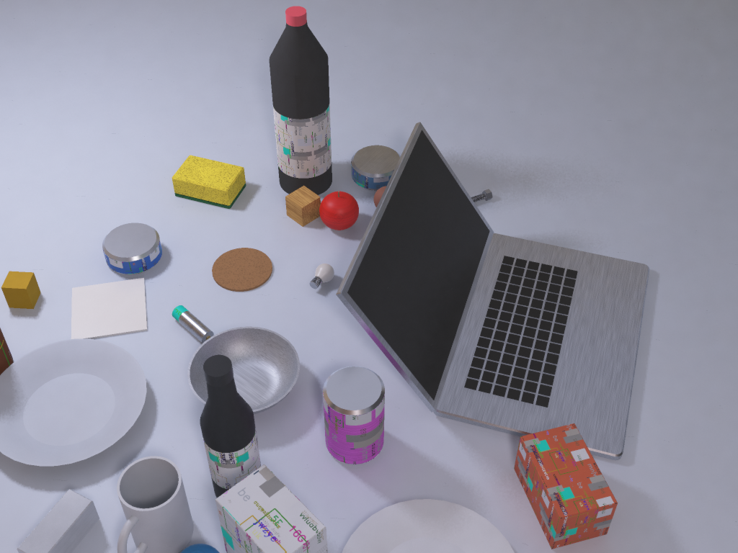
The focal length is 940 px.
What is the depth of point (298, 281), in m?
1.397
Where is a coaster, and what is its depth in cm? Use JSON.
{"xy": [242, 269], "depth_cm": 140.9}
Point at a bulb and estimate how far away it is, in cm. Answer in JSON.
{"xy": [322, 275], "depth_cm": 137.5}
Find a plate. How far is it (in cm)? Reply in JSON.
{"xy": [68, 401], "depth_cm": 123.4}
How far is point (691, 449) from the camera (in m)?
1.187
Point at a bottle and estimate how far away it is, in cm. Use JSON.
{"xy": [301, 106], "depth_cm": 140.8}
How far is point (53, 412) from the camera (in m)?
1.222
